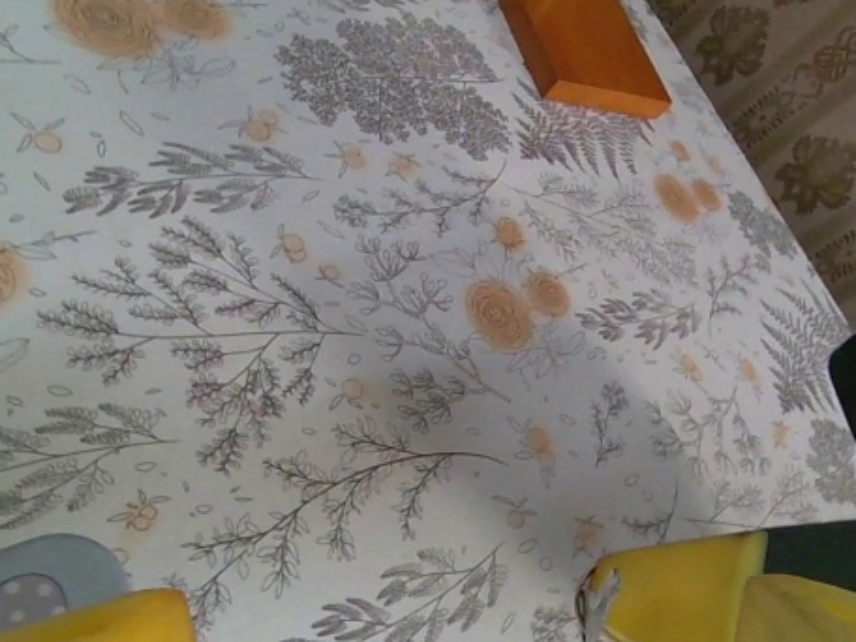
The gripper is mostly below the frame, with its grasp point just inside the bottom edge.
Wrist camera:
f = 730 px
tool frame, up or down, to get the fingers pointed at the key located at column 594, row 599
Down.
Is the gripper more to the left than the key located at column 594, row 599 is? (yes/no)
Yes.
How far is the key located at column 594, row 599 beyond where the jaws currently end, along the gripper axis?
2.1 inches.
